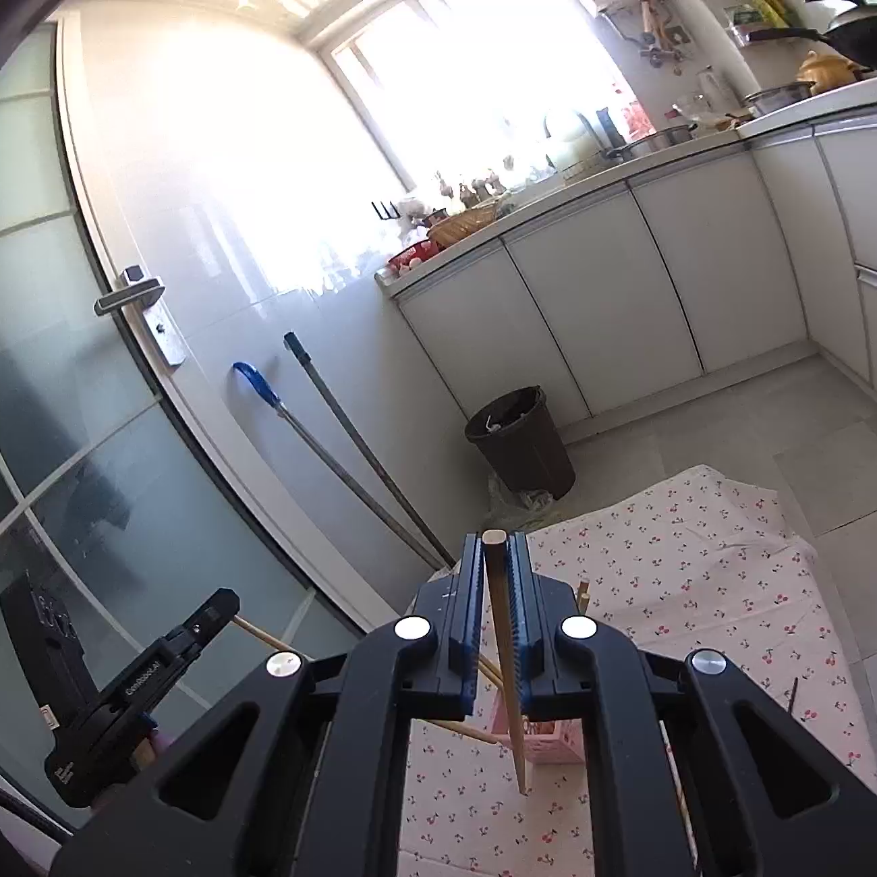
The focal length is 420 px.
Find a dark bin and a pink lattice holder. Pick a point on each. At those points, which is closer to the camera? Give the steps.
Dark bin: at (527, 455), depth: about 114.0 cm
Pink lattice holder: at (550, 741), depth: about 30.7 cm
Comparison: 30.7 < 114.0
Answer: pink lattice holder
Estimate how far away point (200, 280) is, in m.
0.61
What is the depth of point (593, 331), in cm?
119.0
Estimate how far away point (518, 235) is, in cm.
107.8
